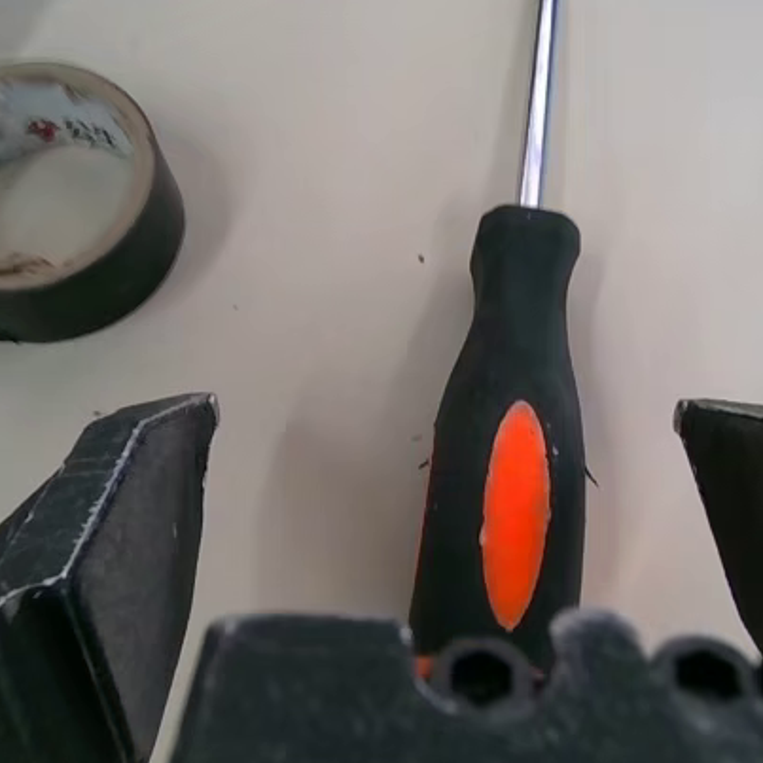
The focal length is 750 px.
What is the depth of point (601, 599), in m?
0.12
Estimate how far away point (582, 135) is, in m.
0.16
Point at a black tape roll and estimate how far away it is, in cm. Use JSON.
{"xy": [21, 175], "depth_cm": 14.8}
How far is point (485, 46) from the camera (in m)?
0.17
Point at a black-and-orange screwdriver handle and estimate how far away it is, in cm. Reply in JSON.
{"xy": [514, 457], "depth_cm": 10.9}
